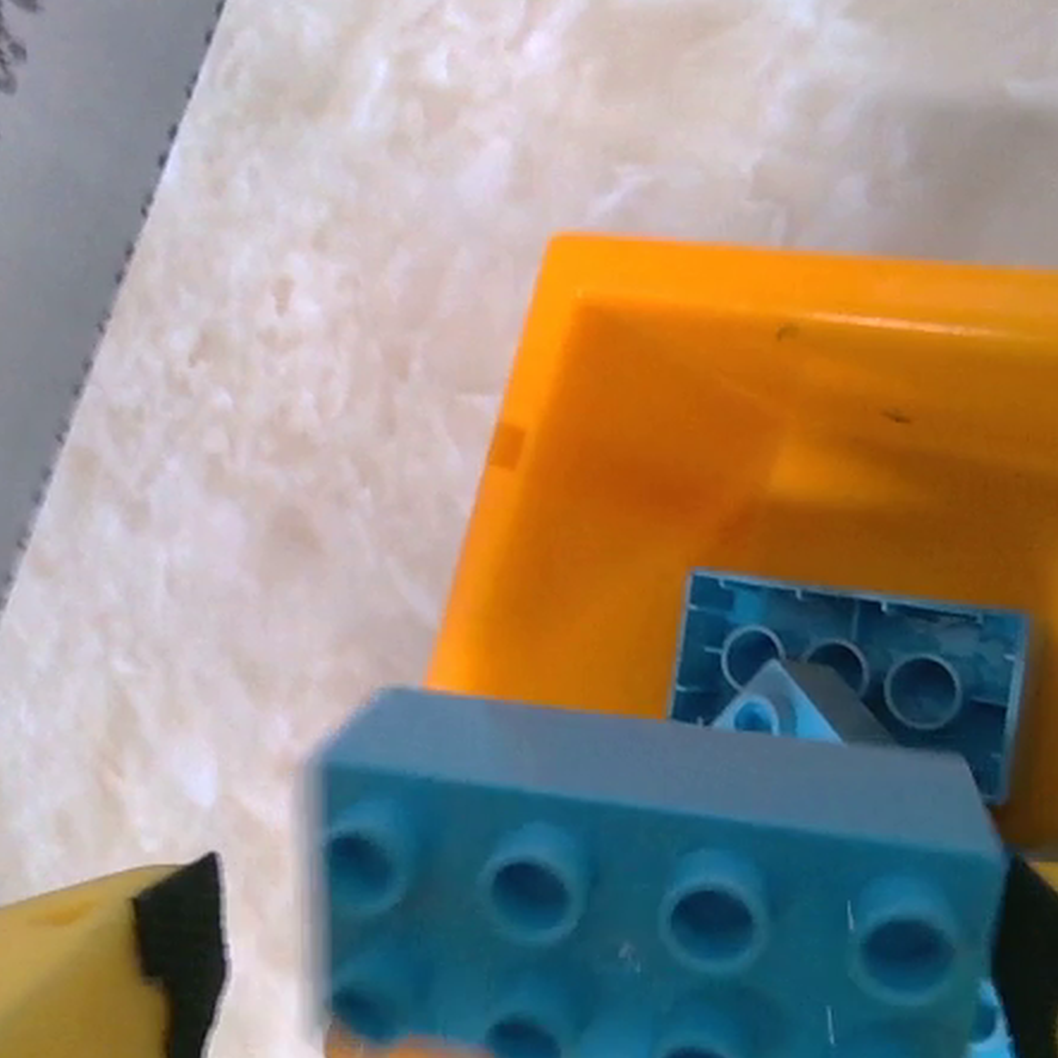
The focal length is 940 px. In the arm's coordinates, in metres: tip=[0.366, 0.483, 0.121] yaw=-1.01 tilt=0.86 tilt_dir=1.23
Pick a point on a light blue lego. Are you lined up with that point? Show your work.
Light blue lego: pixel (660, 894)
Where the gripper would land if it went straight down: (606, 912)
Error right in the picture ≈ 0.009 m
Error up in the picture ≈ 0.004 m
Picture right, in the arm's axes = (cos(yaw), sin(yaw)) = (cos(-1.01), sin(-1.01)) = (0.532, -0.847)
Picture up, in the arm's axes = (-sin(yaw), cos(yaw)) = (0.847, 0.532)
Move = error right * picture right + error up * picture up = 0.009 * (0.532, -0.847) + 0.004 * (0.847, 0.532) = (0.008, -0.005) m
New position = tip + move = (0.366, 0.483) + (0.008, -0.005) = (0.374, 0.478) m
Distance to move = sqrt(0.008^2 + (-0.005)^2) = 0.009 m
Lined up (within 0.02 m)? 0.009 < 0.02, so yes
